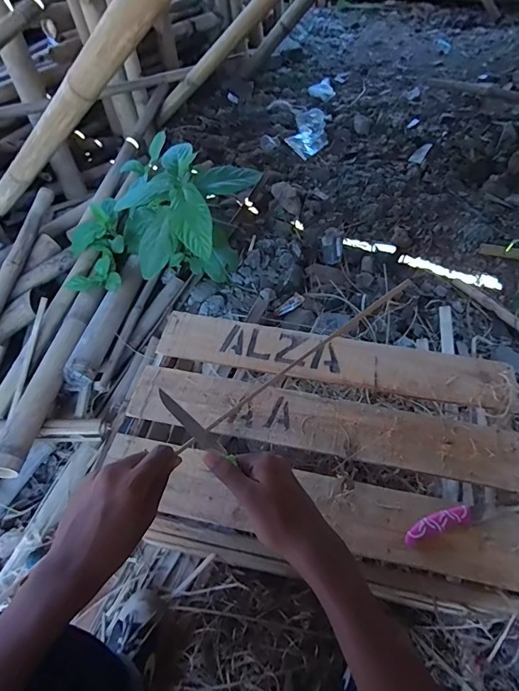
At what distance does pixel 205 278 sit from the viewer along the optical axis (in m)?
1.356

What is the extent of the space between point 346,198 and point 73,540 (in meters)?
1.574

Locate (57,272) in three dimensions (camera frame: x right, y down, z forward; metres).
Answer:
(-0.626, -0.228, 1.243)

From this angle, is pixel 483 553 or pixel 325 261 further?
pixel 325 261

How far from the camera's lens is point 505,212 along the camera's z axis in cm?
150.0

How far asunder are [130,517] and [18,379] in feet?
2.726

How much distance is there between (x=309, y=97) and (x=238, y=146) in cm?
67.9

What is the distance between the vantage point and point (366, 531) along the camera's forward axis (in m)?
0.515

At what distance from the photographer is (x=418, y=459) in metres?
0.566

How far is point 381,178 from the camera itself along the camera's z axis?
1675 millimetres

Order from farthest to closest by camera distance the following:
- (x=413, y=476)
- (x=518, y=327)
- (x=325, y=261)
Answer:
1. (x=325, y=261)
2. (x=518, y=327)
3. (x=413, y=476)

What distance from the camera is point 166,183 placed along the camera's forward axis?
114.6 cm

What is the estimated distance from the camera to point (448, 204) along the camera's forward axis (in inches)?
60.49

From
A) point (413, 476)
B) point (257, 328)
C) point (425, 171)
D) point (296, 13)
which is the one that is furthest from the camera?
point (296, 13)

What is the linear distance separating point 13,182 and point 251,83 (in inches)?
67.87

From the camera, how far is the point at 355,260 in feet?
4.615

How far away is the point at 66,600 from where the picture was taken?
1.076ft

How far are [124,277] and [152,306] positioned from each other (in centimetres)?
11.9

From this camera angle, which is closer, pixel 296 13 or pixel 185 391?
pixel 185 391

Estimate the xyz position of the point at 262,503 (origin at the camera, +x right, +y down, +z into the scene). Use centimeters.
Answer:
(0.3, 14.2, 36.0)

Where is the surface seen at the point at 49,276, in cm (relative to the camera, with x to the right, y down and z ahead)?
(-64.4, -21.3, 123.3)

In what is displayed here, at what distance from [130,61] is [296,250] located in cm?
100.1

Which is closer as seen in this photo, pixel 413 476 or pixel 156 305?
pixel 413 476
